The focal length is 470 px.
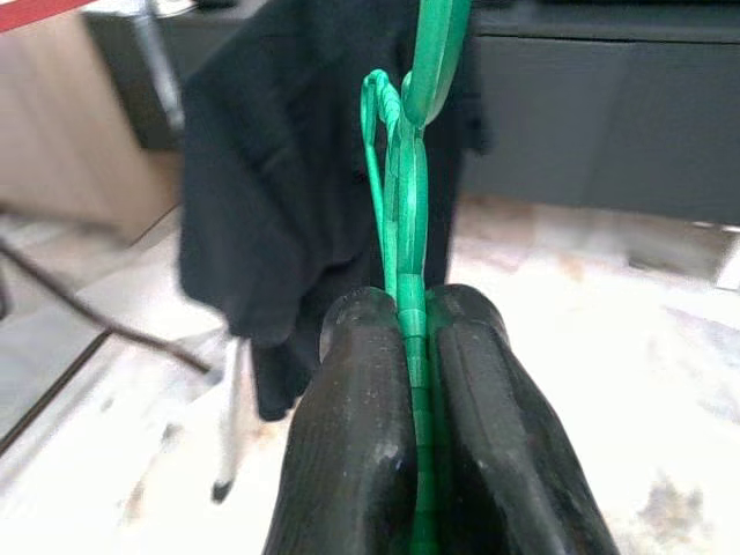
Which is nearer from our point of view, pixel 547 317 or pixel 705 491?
pixel 705 491

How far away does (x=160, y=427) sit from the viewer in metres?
0.901

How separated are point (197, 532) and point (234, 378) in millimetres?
266

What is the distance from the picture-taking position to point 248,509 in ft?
2.563

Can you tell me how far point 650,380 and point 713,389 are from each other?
0.361 feet

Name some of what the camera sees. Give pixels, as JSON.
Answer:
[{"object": "green hanger", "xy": [404, 208]}]

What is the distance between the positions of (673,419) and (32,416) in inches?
43.74

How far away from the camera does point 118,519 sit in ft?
2.584

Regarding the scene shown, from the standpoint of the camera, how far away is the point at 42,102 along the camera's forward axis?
1021 mm

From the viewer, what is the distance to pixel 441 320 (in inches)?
3.16

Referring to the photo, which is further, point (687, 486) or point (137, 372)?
point (137, 372)

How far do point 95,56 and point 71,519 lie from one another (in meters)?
0.968

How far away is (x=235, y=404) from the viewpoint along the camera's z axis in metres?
0.762

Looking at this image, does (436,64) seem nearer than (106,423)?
Yes

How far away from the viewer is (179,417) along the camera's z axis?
912 mm

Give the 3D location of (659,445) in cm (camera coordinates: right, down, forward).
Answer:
(49.2, 28.7, 80.9)

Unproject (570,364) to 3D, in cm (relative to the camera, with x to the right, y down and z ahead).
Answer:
(38.9, 16.9, 93.3)

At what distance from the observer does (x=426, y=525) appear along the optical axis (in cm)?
6.7
